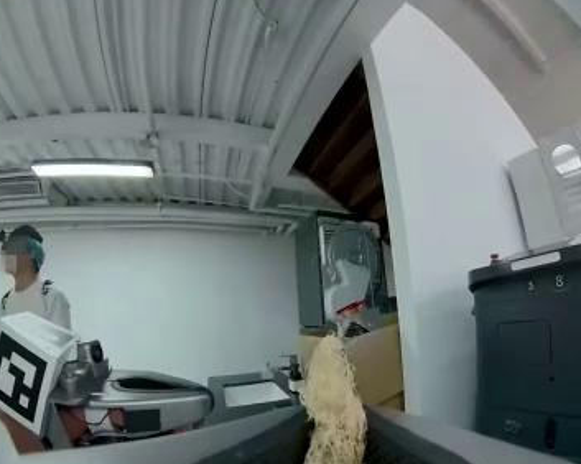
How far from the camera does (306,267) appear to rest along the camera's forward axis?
1.926 m

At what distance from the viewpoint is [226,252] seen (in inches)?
135.37

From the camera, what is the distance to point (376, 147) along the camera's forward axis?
1984 mm

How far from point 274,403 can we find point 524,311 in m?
1.021

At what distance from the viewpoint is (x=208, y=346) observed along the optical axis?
287.6 cm

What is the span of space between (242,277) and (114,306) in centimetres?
168.0

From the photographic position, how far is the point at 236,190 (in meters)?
3.259

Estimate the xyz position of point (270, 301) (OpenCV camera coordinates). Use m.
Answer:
(-0.288, 0.939, 3.324)

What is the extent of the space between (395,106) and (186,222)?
287.8 centimetres

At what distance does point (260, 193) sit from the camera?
9.510 feet

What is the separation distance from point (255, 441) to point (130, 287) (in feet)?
11.616

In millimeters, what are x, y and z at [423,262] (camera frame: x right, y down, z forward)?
(497, 101, 840)

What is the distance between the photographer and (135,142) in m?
2.321

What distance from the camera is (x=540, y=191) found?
116.1 cm

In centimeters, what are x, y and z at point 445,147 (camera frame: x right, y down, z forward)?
(79.2, -48.9, 116.7)

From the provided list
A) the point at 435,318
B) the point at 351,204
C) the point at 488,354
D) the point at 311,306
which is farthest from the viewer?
the point at 351,204

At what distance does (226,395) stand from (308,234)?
1.272m

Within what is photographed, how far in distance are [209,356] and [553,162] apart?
3820mm

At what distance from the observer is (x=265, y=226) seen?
363.0 cm

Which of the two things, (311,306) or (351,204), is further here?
(351,204)

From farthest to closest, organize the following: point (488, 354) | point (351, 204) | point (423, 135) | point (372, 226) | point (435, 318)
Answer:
point (351, 204) > point (372, 226) > point (423, 135) > point (435, 318) > point (488, 354)

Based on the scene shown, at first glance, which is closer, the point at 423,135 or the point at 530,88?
the point at 423,135

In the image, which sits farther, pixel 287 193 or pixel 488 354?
pixel 287 193
